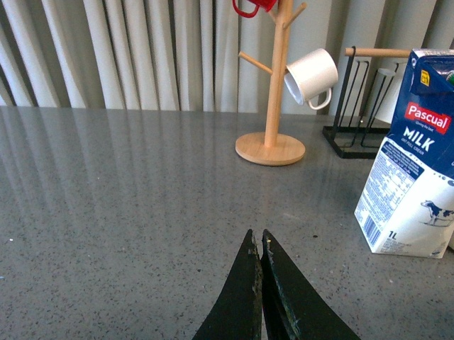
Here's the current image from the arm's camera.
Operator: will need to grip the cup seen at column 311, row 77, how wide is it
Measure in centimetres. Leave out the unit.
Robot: 8.2
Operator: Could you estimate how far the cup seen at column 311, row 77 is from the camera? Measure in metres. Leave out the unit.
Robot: 0.441
